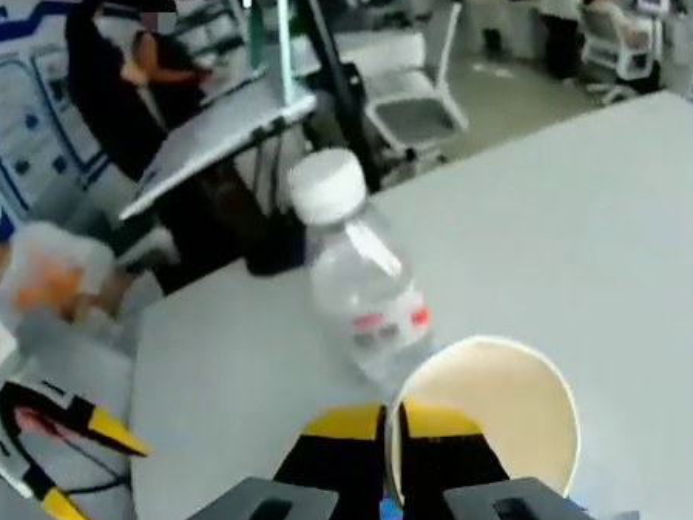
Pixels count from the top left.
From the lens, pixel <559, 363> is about 0.195 metres away.
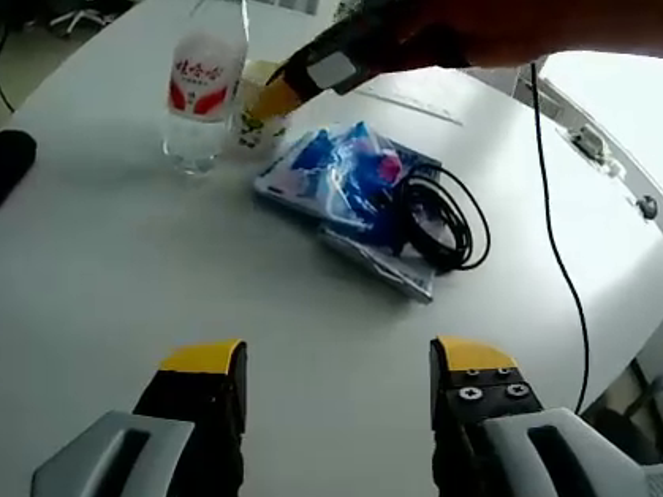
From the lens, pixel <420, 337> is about 0.243 metres away.
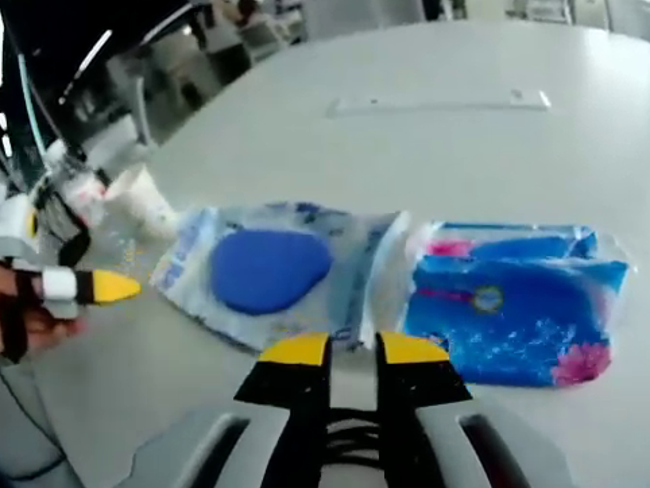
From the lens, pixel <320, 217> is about 0.230 metres away.
